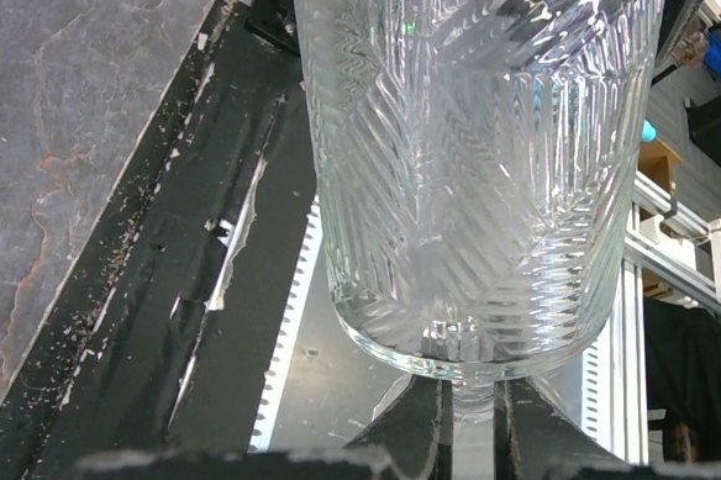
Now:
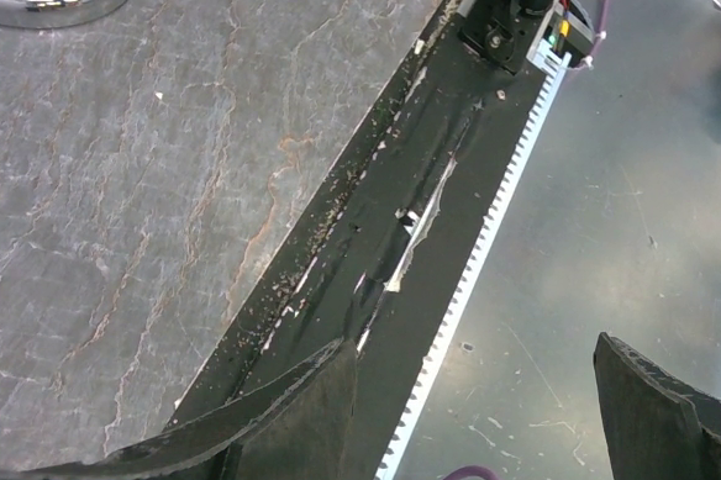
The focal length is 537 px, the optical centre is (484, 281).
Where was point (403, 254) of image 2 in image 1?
[221, 268]
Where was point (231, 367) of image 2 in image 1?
[23, 434]
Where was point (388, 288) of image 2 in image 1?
[210, 307]
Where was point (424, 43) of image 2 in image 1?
[207, 37]
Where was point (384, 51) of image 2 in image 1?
[158, 48]
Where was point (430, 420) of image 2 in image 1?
[284, 436]
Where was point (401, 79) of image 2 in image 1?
[187, 78]
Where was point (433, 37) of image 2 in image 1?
[218, 30]
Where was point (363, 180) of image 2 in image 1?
[158, 194]
